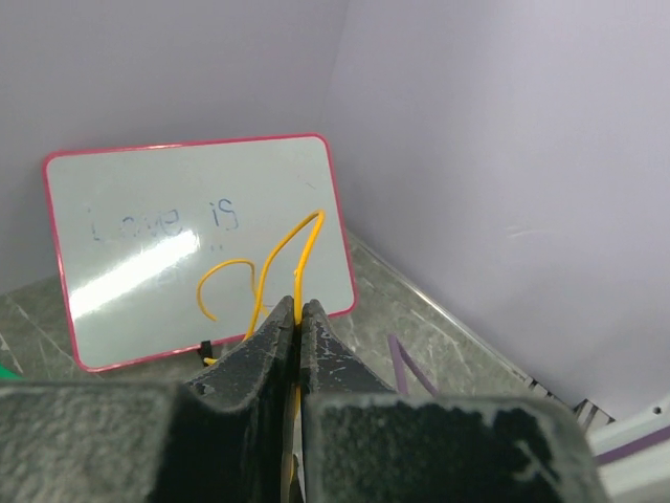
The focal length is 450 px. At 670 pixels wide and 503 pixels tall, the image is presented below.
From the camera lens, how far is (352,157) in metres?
0.932

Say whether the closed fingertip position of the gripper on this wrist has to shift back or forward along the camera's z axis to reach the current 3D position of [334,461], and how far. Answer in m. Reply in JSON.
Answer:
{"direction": "back", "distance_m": 0.118}

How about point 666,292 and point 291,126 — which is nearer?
point 666,292

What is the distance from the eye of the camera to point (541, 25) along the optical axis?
61.7 cm

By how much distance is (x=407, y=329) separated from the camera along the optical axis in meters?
0.801

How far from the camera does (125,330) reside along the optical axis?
1.980 feet

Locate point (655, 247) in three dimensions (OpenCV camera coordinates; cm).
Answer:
(43.7, -0.5, 62.5)

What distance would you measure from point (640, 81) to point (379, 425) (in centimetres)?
69.1

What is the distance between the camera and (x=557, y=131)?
0.655 m

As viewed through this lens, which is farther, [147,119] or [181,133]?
[181,133]

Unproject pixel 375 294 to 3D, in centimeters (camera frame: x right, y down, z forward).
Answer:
(7.4, 8.1, 84.2)

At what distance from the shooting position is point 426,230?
872mm

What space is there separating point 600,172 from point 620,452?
0.424 meters

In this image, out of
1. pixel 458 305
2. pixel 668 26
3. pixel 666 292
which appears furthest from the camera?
pixel 458 305

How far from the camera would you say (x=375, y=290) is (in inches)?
33.52

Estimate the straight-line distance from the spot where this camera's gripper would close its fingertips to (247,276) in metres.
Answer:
0.543

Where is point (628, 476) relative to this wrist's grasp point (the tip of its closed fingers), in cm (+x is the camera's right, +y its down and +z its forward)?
(22.4, 14.5, 18.2)

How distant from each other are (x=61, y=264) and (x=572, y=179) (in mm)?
722

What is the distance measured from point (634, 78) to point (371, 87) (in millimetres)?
417

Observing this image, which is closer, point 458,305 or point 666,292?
point 666,292

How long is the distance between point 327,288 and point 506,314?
1.115ft

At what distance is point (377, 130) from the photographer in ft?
2.833

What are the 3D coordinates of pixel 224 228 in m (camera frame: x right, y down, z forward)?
(-0.166, -0.033, 0.672)

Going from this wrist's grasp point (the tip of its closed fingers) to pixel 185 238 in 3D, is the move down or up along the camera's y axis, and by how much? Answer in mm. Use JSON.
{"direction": "up", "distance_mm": 37}

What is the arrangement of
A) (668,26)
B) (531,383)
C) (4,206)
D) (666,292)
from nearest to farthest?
(668,26) < (4,206) < (666,292) < (531,383)

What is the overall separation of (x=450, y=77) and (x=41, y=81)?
22.81 inches

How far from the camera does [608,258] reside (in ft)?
2.201
